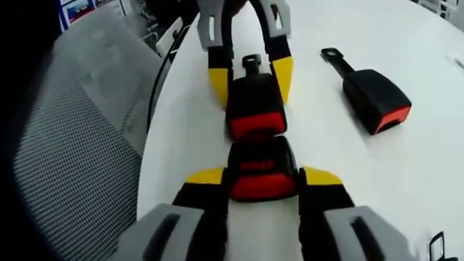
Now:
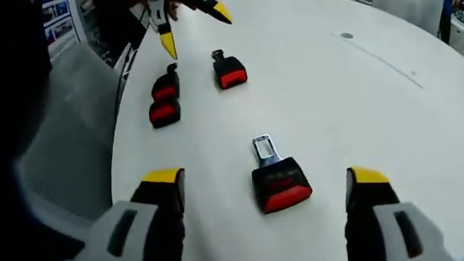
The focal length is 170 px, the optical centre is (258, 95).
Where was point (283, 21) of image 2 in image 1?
[390, 23]
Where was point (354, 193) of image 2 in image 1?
on the gripper
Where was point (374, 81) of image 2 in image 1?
out of view
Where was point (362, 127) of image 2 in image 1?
out of view
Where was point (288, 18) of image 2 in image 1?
[394, 22]
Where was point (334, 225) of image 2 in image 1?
out of view
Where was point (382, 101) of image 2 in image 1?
out of view
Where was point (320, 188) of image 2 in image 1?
out of view
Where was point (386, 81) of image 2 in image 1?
out of view
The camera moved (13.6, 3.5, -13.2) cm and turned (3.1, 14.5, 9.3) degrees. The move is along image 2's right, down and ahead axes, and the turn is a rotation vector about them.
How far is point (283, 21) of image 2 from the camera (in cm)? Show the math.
In image 1: (390, 23)
Lens distortion: too large to triangulate
Depth ≈ 52.6 cm
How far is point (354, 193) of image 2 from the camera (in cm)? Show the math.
In image 1: it moves with the camera, so can't triangulate
Depth ≈ 7.4 cm
